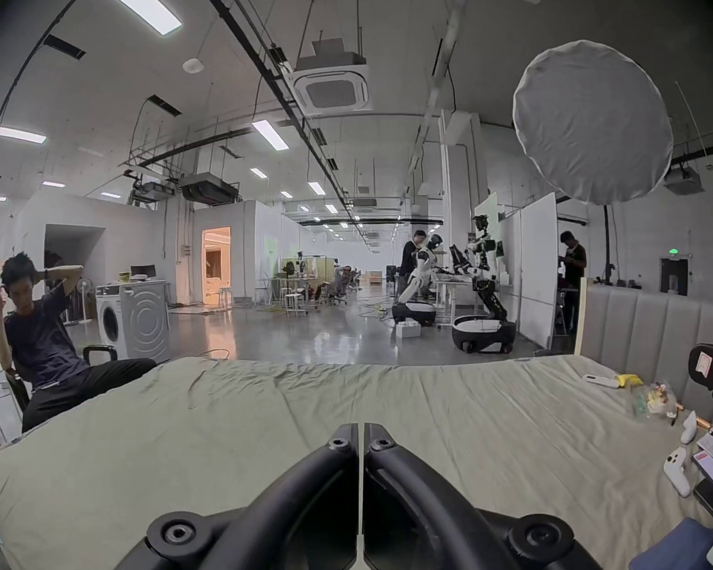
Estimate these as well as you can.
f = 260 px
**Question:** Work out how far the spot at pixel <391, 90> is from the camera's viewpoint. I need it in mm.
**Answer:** 4788

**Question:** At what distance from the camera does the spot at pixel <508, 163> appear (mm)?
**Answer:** 6165

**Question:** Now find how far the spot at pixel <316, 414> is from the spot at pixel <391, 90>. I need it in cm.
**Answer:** 632.5

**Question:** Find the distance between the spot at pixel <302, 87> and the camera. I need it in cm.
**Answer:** 269.5

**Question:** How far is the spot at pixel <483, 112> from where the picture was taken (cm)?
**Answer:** 512.0

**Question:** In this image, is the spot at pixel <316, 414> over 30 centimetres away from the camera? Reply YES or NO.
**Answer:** YES

